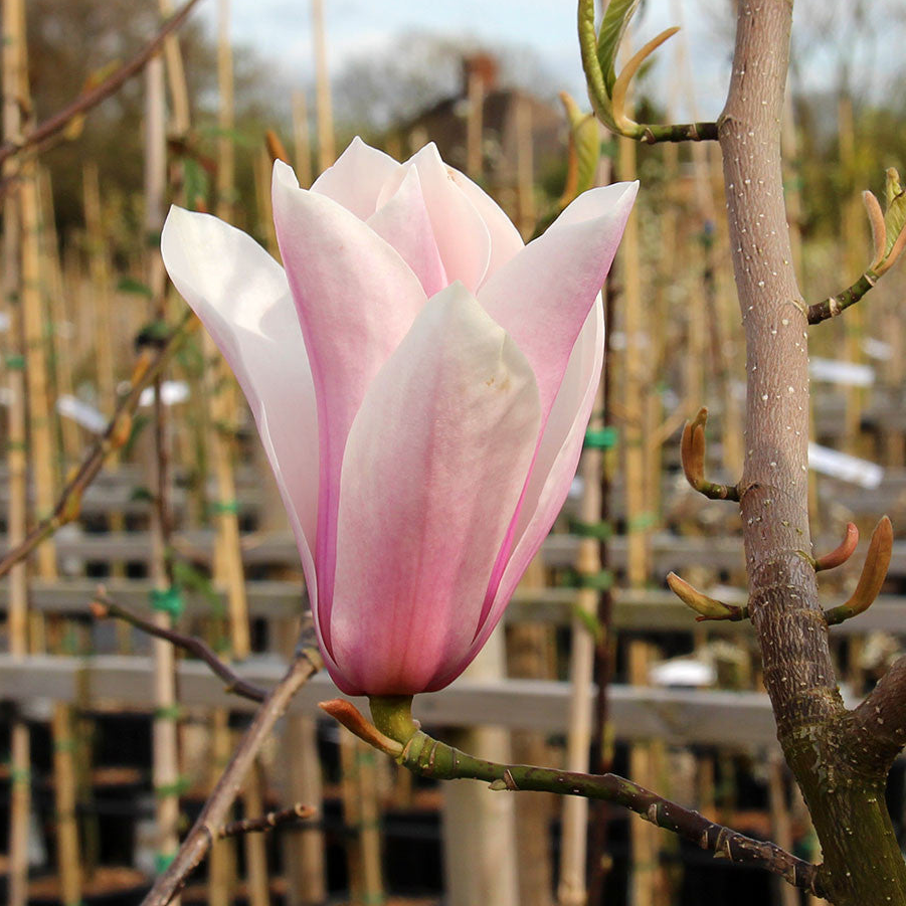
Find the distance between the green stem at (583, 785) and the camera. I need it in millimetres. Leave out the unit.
318

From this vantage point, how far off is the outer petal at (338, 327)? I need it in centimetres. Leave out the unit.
32.3

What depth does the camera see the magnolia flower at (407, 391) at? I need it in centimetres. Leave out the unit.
31.4

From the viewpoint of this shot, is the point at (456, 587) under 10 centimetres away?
Nope.

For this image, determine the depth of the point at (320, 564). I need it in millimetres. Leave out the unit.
341

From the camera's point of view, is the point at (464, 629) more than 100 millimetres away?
Yep.

